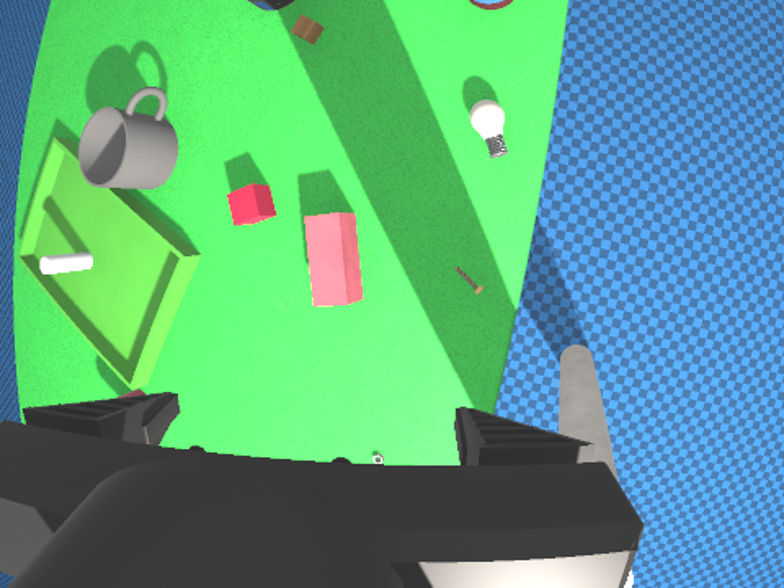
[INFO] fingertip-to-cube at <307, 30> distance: 427 mm.
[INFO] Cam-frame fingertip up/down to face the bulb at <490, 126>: Up.
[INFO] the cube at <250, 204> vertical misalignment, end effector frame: Up 49 mm.
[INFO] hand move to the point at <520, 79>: Right 129 mm / up 164 mm / forward 315 mm.
